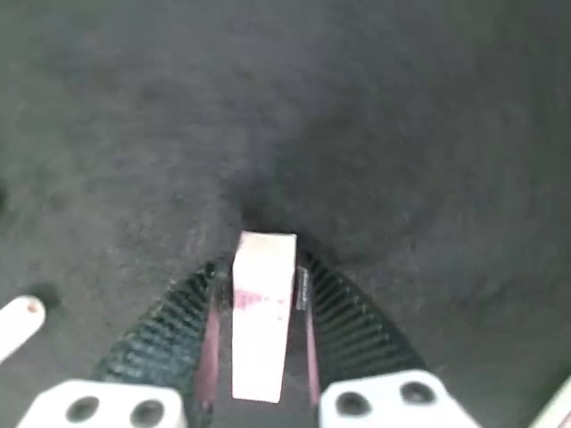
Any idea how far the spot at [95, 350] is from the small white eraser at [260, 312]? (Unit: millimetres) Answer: Around 79 millimetres.
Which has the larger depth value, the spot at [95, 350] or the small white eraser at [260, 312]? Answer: The spot at [95, 350].
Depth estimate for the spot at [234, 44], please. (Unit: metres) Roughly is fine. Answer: Around 0.10 metres.
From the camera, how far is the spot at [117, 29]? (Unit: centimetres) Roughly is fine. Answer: Around 10 centimetres.
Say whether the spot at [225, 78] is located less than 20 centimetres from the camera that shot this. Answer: Yes.
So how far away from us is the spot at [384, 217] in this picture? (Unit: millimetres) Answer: Around 119 millimetres.
